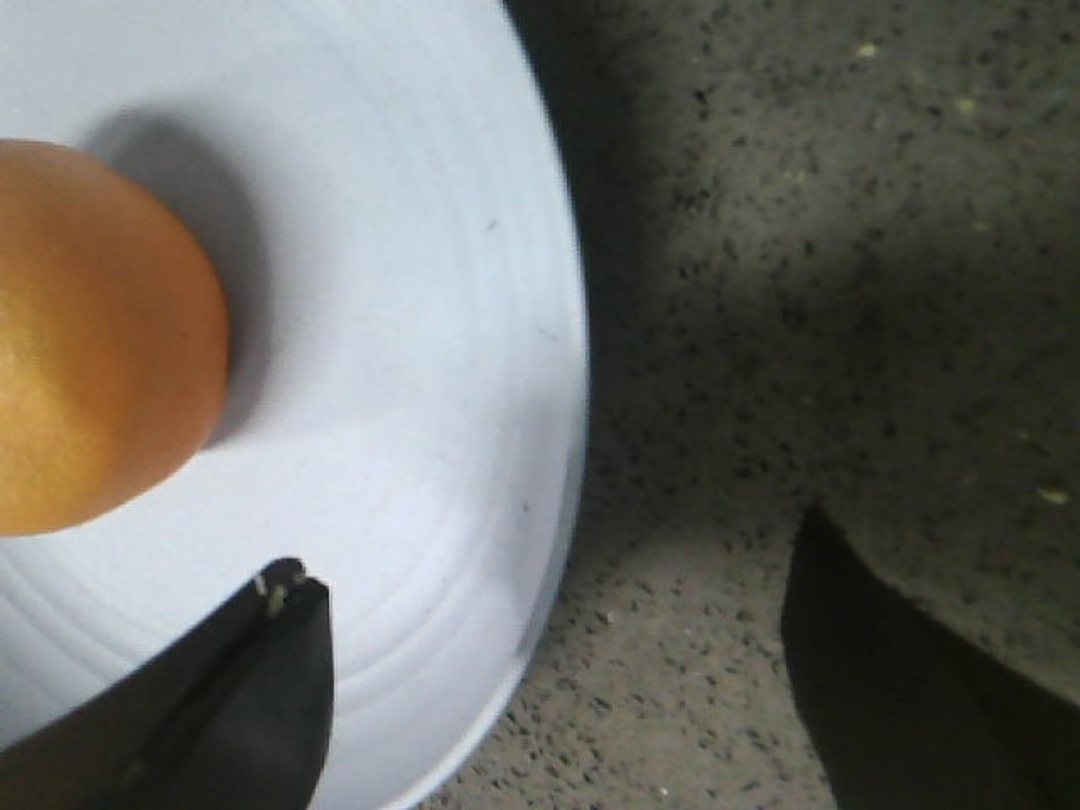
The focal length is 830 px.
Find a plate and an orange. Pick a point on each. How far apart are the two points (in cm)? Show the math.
Plate: pixel (355, 152), depth ≈ 16.4 cm
Orange: pixel (113, 328), depth ≈ 14.1 cm
Offset in the image plane ≈ 5.1 cm
Depth offset = 16.4 − 14.1 = 2.3 cm
Total distance = √(offset in the image plane² + depth offset²) = √(5.1² + 2.3²) = 5.6 cm
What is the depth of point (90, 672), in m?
0.221
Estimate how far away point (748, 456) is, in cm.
14.8
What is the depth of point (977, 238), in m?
0.128
